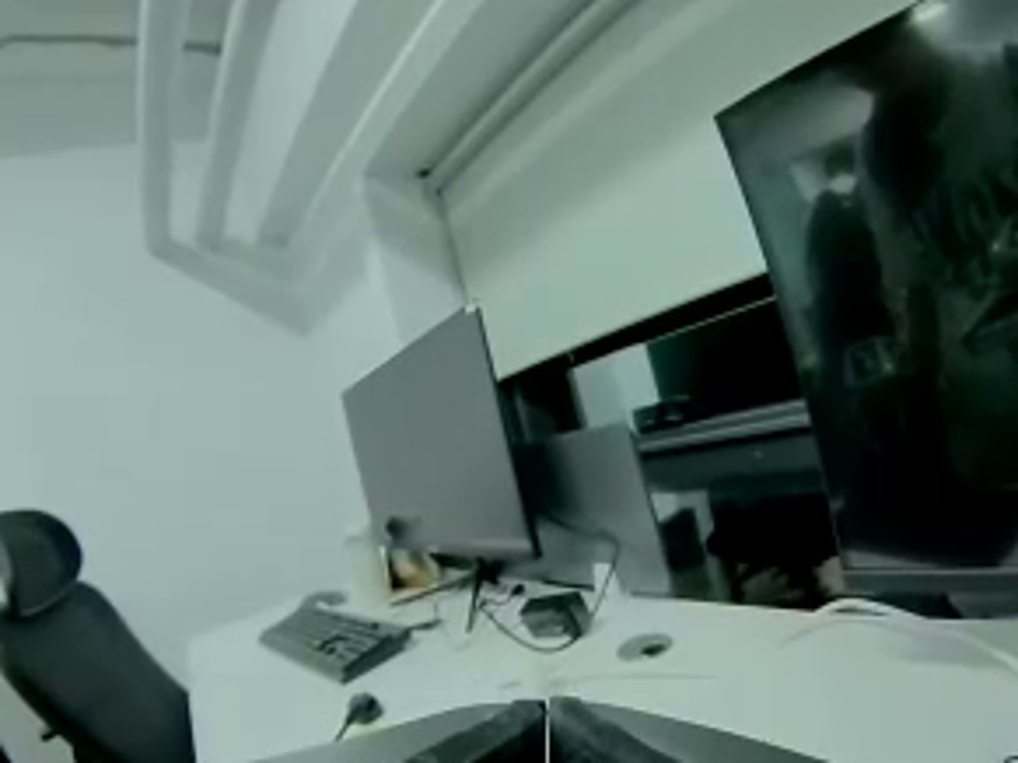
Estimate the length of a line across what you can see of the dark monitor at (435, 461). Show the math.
Real size ≈ 35.4 cm
Opposite edges: (408, 348), (460, 559)
Size in pixels = √((460 - 408)² + (559 - 348)²) = 217 px
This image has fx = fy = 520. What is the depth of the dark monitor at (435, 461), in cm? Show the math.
Distance from the camera = focal length × real size / size in pixels = 520 × 35.4 / 217 = 84.8 cm
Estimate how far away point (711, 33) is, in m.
0.669
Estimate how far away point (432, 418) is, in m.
0.814
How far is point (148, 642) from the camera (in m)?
1.356
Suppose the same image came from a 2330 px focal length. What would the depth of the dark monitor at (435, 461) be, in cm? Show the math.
Distance from the camera = focal length × real size / size in pixels = 2330 × 35.4 / 217 = 380.1 cm
